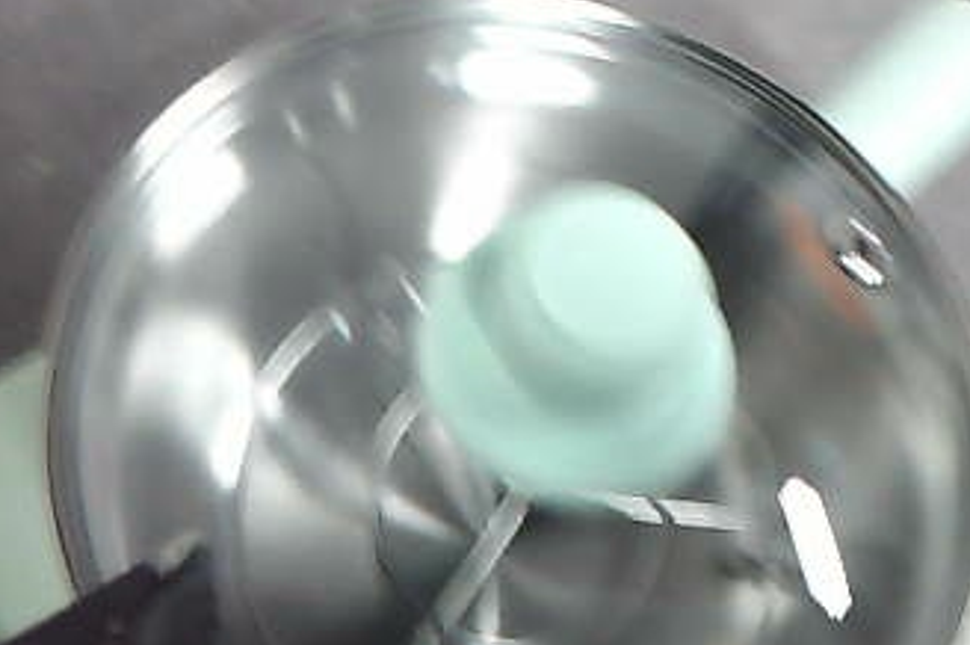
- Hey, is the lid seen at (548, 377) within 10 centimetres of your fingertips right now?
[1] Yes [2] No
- 1
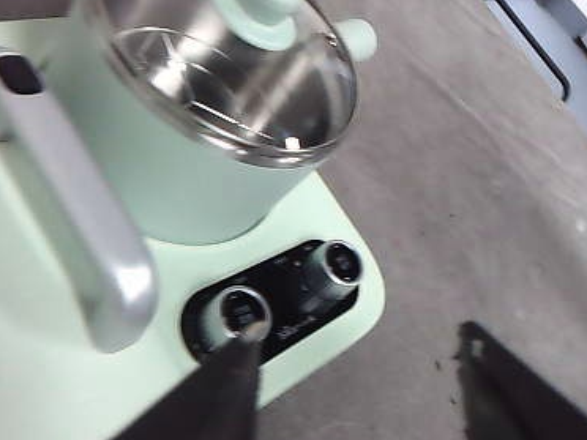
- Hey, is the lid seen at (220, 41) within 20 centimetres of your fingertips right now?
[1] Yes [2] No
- 2
